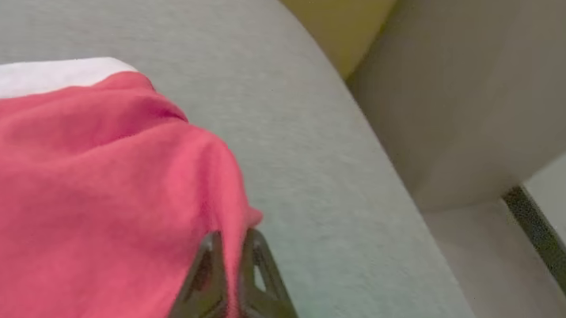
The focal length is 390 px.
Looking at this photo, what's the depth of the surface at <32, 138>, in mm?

147 millimeters.

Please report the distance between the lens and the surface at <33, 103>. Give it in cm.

16.7 centimeters.

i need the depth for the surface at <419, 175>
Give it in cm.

58.6 centimeters.

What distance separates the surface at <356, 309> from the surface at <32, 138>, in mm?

150 millimeters.

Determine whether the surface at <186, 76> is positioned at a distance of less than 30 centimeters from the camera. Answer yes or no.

Yes.

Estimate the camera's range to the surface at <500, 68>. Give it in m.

0.461 meters.

